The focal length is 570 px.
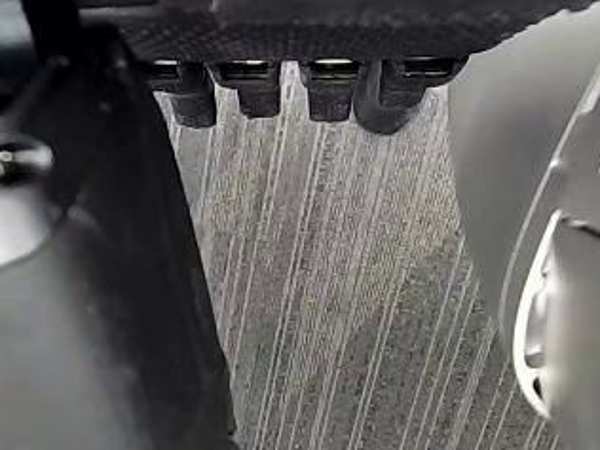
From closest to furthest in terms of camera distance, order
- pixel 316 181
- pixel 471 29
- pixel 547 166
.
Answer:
pixel 471 29, pixel 547 166, pixel 316 181

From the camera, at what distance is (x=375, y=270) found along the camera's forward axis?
672mm

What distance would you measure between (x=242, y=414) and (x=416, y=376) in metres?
0.233

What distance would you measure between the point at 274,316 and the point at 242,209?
139mm

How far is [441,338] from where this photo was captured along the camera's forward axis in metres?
0.685

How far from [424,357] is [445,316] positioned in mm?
60

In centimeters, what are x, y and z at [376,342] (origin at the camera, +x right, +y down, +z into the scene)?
(9.3, 14.4, 69.7)

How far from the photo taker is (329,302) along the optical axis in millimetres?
690

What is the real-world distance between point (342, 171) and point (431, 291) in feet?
0.574

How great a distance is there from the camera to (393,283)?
26.50 inches

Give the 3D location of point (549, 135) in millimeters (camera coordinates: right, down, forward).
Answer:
(75, -27, 175)

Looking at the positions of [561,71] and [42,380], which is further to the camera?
[561,71]

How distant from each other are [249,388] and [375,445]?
0.177 meters

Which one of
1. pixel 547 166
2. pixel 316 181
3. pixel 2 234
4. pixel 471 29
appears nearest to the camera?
pixel 2 234

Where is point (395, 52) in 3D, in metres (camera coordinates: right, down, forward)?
(0.014, -0.024, 0.082)

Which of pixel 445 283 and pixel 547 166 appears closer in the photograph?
pixel 547 166

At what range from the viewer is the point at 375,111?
0.444ft

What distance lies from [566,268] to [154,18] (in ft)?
0.429

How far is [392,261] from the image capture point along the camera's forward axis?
2.184 feet

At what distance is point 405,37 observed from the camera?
73 millimetres

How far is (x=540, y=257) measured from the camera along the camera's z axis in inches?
6.66

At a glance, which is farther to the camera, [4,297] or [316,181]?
[316,181]

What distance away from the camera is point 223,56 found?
0.085 metres
